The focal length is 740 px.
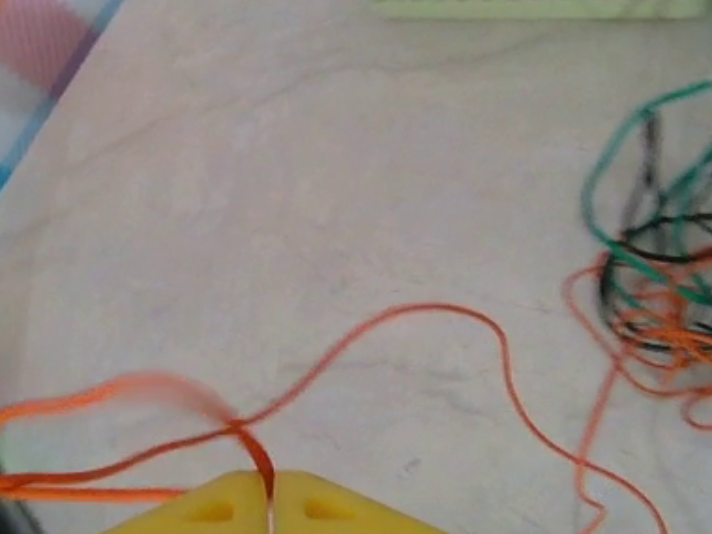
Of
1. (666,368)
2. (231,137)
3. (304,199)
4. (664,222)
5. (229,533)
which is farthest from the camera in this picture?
(231,137)

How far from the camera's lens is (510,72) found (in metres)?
0.40

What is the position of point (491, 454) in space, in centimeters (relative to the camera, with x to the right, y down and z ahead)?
(5.5, 7.7, 31.9)

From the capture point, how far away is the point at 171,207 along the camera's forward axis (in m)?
0.51

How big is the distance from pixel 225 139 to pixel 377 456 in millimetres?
258

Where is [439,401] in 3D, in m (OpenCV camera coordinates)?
(0.036, 0.060, 0.340)

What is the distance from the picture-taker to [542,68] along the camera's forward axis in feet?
1.27

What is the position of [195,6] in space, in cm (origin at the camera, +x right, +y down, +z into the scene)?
(-13.5, -22.1, 60.2)

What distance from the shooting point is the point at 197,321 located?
0.44 m

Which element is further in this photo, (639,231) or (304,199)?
(304,199)

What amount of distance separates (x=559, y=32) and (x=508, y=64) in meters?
0.03

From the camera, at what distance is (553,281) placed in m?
0.34

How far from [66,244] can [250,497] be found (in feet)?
1.72

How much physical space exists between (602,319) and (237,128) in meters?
0.28

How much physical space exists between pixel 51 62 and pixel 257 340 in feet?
1.55

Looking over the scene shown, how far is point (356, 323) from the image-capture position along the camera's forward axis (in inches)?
15.03

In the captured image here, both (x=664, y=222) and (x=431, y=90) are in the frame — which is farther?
(x=431, y=90)

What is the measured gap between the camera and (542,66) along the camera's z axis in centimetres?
38.7

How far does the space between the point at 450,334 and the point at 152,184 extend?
278mm

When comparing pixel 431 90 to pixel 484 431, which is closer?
pixel 484 431

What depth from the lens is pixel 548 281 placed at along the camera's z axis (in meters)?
0.34

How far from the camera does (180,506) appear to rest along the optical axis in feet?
0.26

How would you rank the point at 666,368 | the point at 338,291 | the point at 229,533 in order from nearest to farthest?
the point at 229,533 → the point at 666,368 → the point at 338,291
